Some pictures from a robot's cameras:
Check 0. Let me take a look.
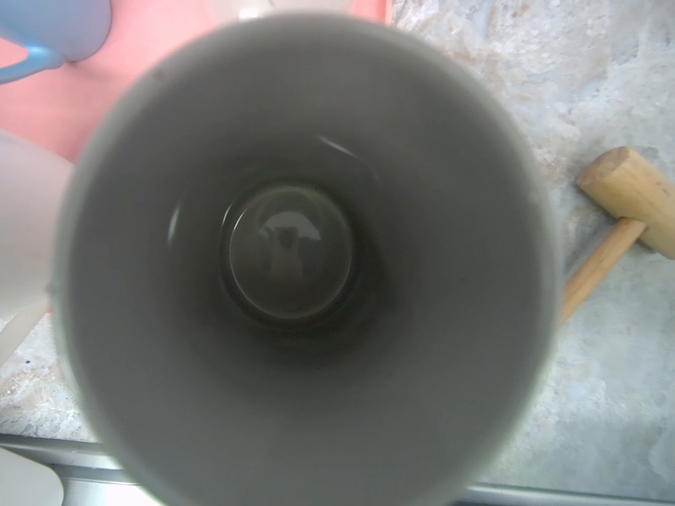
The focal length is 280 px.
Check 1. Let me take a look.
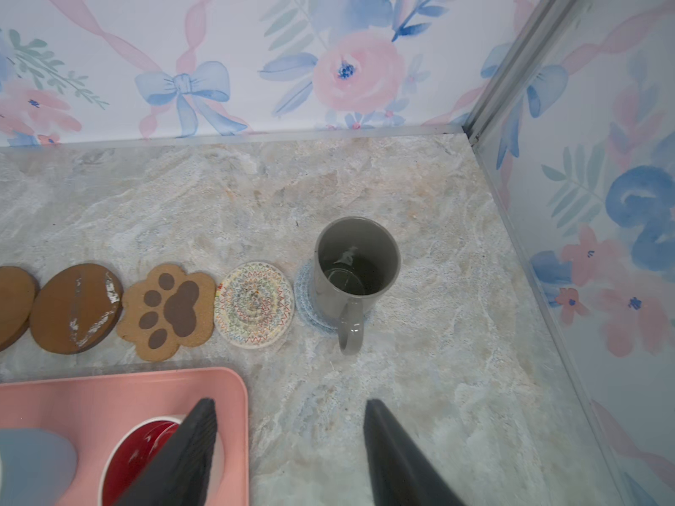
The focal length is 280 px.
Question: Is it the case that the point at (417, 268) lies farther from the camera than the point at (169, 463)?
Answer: yes

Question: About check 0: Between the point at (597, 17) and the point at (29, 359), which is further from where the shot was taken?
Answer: the point at (597, 17)

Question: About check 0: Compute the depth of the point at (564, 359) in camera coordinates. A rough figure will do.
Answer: roughly 22cm

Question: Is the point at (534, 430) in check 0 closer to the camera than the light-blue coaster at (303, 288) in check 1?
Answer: yes

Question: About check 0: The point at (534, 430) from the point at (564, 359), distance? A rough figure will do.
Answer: roughly 5cm

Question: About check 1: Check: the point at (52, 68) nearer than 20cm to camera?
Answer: no

